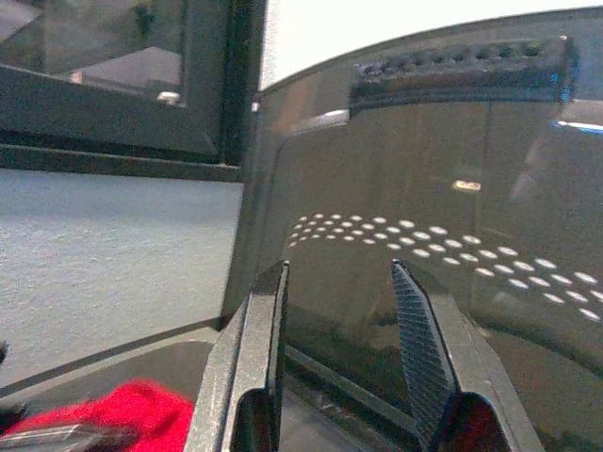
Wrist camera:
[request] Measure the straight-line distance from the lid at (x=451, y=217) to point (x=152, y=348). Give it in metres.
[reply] 0.306 metres
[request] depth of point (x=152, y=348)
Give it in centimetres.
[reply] 37.8 centimetres
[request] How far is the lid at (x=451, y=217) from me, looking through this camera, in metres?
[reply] 0.274 metres
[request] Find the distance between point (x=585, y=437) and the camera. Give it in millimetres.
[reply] 222 millimetres
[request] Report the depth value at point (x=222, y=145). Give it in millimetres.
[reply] 613 millimetres
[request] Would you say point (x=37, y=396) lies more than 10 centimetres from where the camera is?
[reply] yes
